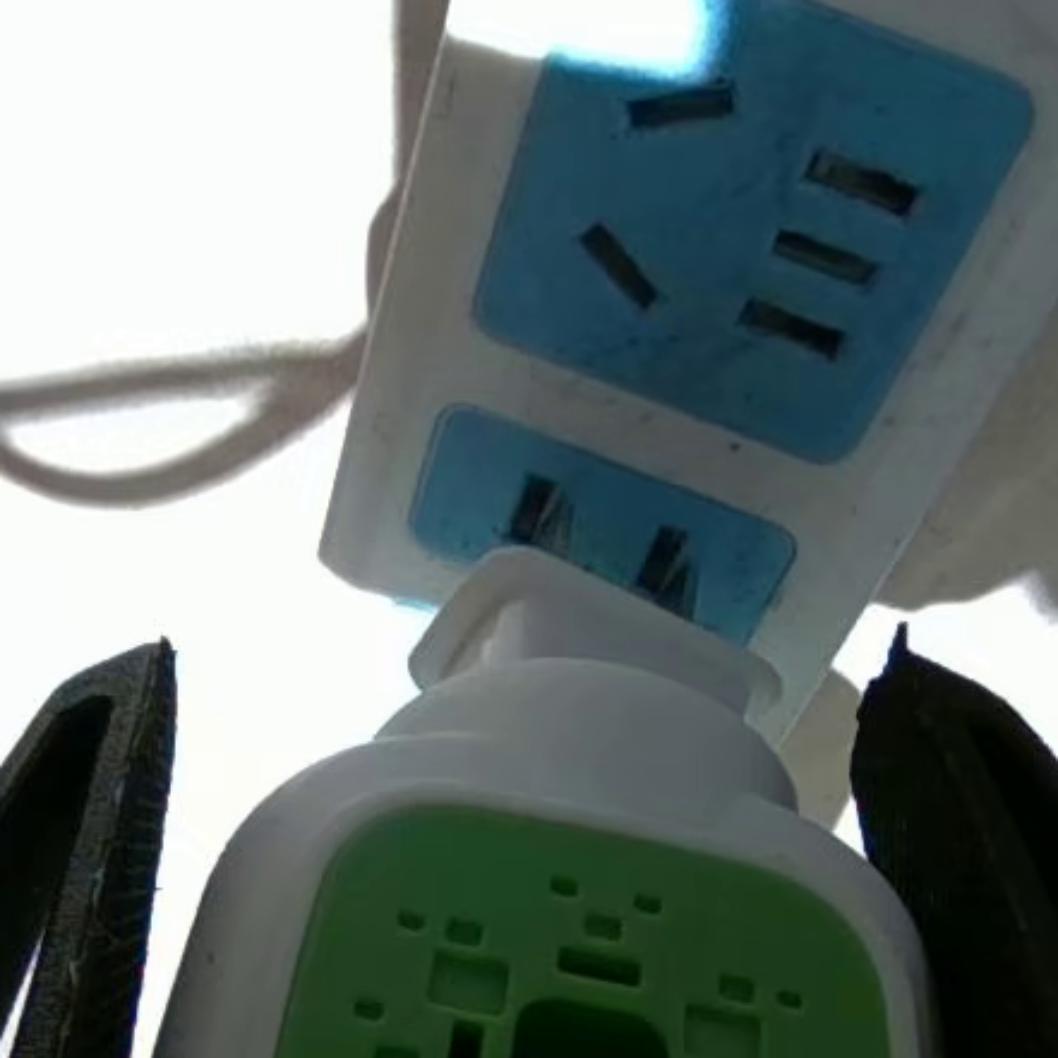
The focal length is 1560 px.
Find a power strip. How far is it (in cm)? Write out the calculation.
Pixel: (797, 89)
Edge pixels: (418, 143), (1044, 316)
Size in pixels = sqrt((1044 - 418)**2 + (316 - 143)**2) = 649 px
Real size ~ 5.1 cm
Distance = focal length * real size / size in pixels = 1560 * 5.1 / 649 = 12.3 cm
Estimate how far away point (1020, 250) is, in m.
0.12
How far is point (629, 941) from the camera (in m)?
0.09
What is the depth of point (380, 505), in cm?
15.2
